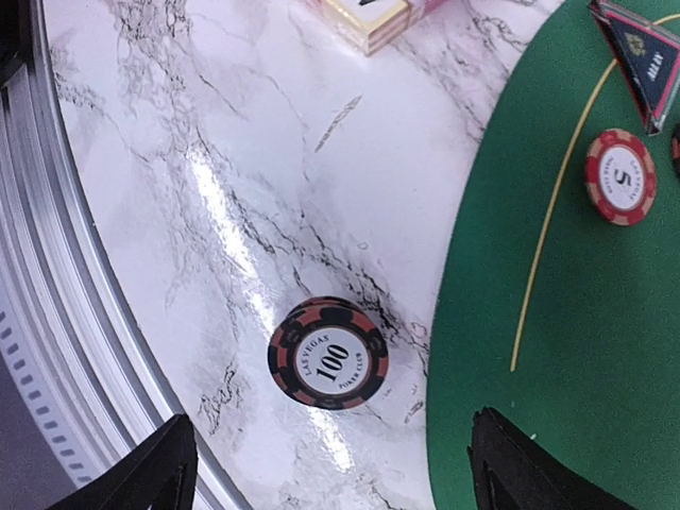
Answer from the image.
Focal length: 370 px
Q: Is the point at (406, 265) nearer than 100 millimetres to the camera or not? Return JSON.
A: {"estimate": false}
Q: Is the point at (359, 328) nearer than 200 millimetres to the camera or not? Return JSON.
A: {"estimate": true}
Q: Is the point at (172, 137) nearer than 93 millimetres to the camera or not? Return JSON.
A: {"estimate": false}
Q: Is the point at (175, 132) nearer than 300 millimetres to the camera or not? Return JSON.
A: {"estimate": true}
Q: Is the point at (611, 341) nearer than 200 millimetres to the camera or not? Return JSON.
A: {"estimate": true}
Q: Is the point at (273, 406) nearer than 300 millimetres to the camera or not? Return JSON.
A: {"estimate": true}
